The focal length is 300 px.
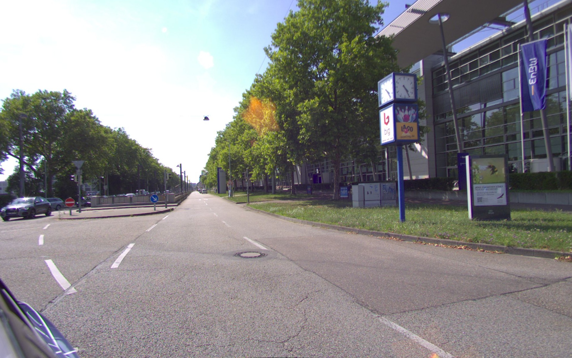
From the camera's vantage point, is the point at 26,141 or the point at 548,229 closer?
the point at 548,229

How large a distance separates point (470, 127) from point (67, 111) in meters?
59.7

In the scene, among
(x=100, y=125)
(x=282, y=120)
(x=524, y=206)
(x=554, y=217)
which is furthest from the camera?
(x=100, y=125)

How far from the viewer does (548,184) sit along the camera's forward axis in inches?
684

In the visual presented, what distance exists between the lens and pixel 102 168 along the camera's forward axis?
6353cm

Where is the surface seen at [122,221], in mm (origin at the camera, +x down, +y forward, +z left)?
(2443, 17270, 9252)

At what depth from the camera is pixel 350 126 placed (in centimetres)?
1975

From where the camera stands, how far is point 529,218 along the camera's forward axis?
10.8m

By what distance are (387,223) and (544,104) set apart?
664 inches

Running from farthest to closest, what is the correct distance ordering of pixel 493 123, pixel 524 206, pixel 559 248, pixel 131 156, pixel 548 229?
pixel 131 156, pixel 493 123, pixel 524 206, pixel 548 229, pixel 559 248

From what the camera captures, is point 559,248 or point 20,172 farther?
point 20,172

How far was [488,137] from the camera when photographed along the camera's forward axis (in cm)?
3365

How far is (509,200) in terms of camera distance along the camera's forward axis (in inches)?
428

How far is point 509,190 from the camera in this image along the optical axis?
10.9 m

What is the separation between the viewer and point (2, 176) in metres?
38.1

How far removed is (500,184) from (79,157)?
5321cm

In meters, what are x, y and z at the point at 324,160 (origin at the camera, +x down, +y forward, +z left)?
(-1.55, 26.32, -3.81)

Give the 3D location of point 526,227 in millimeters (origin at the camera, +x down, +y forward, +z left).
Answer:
(1417, 8770, -7228)

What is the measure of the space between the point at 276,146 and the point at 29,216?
1908 cm

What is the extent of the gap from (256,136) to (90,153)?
2858 cm

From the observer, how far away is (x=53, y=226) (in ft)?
50.5

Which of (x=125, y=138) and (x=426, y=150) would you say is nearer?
(x=426, y=150)

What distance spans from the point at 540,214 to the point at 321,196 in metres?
28.4
